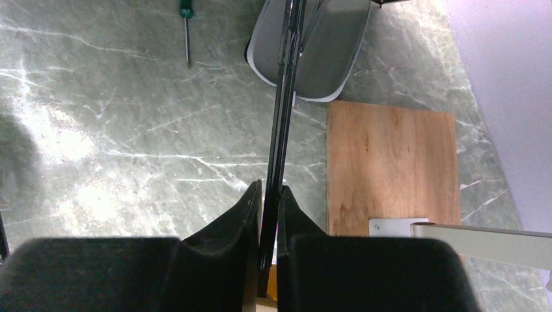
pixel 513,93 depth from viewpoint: 451 mm
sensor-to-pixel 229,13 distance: 406 mm
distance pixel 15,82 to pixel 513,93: 699 mm
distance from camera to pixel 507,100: 461 mm
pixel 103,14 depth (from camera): 364 mm
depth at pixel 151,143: 358 mm
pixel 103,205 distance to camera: 335 mm
